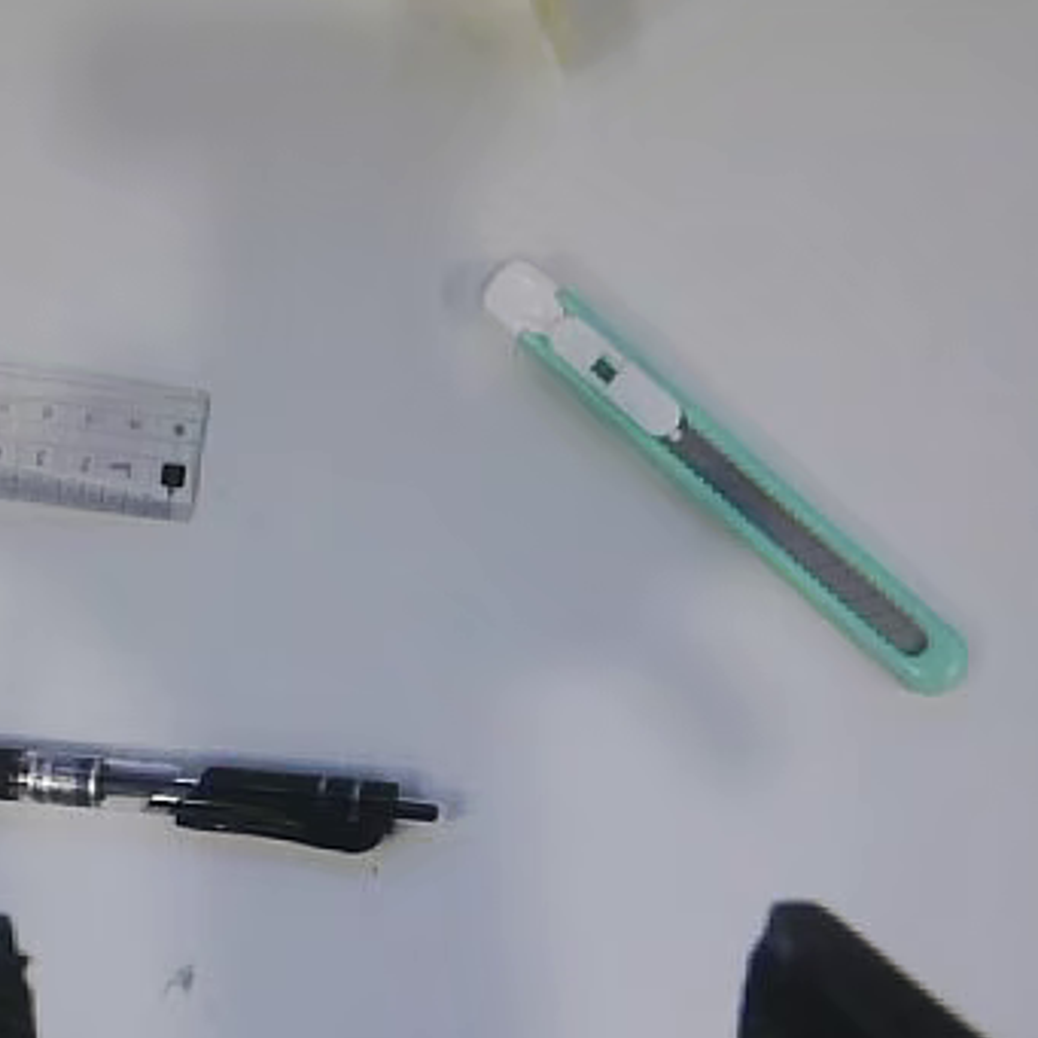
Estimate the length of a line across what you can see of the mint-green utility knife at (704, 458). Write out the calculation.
Real size ≈ 12.8 cm
Edges: (495, 273), (956, 681)
Size in the image = √((956 − 495)² + (681 − 273)²) = 616 px
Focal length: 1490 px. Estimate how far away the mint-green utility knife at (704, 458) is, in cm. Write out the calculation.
Distance = focal length × real size ÷ size in the image = 1490 × 12.8 ÷ 616 = 31.0 cm
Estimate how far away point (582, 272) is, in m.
0.330
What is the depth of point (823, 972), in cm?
10.4
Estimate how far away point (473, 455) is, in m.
0.330
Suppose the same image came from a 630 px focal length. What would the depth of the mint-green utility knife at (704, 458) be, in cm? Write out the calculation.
Distance = focal length × real size ÷ size in the image = 630 × 12.8 ÷ 616 = 13.1 cm
